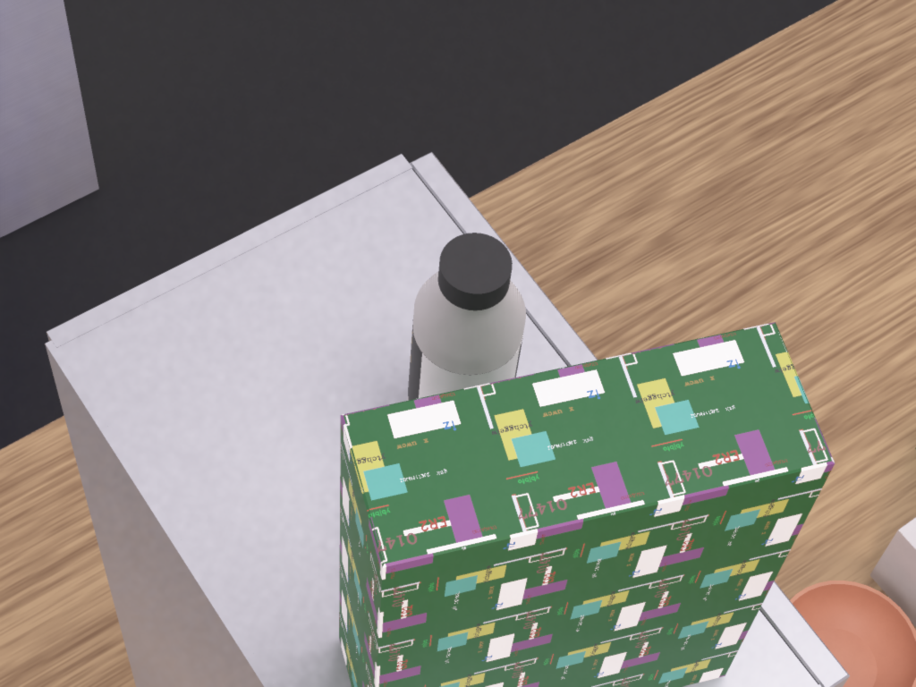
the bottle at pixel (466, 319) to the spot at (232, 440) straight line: 5.8 in
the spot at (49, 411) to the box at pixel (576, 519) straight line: 71.3 in
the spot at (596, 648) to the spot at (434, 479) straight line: 5.7 in
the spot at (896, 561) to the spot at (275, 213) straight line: 50.9 in
